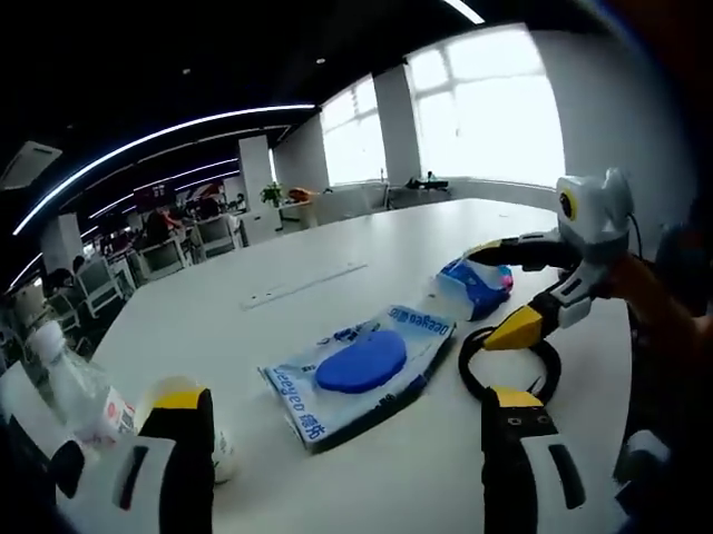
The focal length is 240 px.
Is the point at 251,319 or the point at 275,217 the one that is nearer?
the point at 251,319

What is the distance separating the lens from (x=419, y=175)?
8.202ft

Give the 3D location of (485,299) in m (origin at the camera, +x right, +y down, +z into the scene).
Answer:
(0.190, 0.027, 0.306)

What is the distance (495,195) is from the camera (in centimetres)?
184.7

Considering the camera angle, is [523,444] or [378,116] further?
[378,116]

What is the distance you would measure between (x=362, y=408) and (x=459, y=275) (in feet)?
0.765

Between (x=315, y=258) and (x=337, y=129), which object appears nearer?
(x=315, y=258)

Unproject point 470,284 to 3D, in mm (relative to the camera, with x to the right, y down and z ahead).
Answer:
(168, 5, 313)

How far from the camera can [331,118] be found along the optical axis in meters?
3.504

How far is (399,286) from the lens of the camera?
1.437 ft

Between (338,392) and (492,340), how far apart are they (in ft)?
0.502

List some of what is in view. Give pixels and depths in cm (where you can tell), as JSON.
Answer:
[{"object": "smaller blue packet", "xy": [477, 284], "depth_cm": 31.5}, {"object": "big white table", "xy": [334, 256], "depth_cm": 65.3}, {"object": "black cable", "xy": [507, 373]}]

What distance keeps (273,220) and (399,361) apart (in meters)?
3.190

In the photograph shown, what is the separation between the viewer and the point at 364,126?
9.693ft

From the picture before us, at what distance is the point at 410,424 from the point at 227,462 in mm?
170

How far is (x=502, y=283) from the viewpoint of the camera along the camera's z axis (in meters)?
0.327

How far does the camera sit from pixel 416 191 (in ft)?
7.665

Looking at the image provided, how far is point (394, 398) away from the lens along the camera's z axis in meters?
0.196
